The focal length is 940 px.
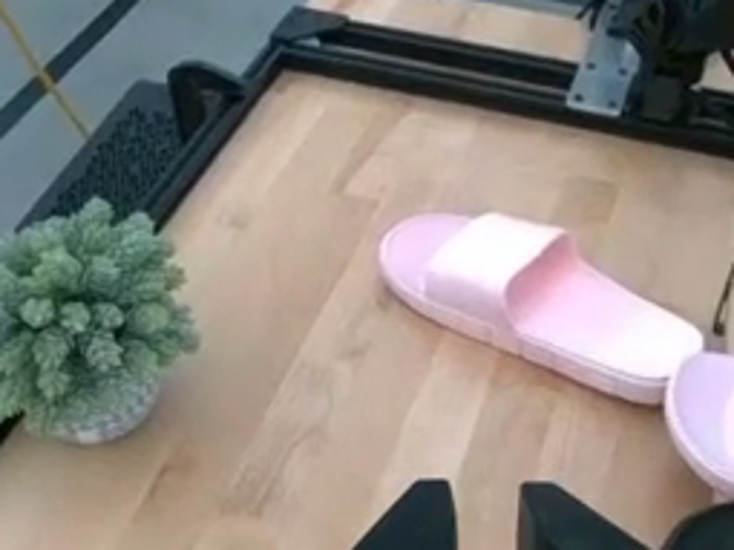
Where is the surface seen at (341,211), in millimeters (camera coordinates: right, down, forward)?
(-21, -51, 794)

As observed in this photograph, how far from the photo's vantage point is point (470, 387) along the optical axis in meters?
0.659

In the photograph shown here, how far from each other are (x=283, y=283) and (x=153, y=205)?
0.448 feet

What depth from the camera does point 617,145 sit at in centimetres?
85.6

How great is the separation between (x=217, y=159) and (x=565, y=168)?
0.308 m

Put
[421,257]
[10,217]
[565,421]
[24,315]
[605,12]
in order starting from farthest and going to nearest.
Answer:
[10,217] → [605,12] → [421,257] → [565,421] → [24,315]

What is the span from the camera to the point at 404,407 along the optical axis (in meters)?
0.648

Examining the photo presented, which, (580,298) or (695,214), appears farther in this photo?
(695,214)

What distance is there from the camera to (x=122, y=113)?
1363mm

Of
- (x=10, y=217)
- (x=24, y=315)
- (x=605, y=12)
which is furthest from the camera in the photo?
(x=10, y=217)

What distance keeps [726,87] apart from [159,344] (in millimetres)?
618

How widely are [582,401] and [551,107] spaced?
1.092 feet

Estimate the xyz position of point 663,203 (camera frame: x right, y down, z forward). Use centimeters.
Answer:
(25.5, -6.1, 80.0)

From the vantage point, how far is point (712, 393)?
56.3 cm

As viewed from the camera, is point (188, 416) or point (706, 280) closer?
point (188, 416)

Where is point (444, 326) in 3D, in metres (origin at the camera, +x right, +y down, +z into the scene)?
(0.059, 0.040, 0.701)

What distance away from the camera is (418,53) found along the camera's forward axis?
0.940 metres

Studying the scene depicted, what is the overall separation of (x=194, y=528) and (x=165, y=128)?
0.855 metres

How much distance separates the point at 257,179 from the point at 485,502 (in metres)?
0.368

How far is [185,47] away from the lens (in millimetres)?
2593

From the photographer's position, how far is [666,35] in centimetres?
79.5

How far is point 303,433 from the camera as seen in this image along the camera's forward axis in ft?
2.078

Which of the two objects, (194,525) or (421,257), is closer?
(194,525)
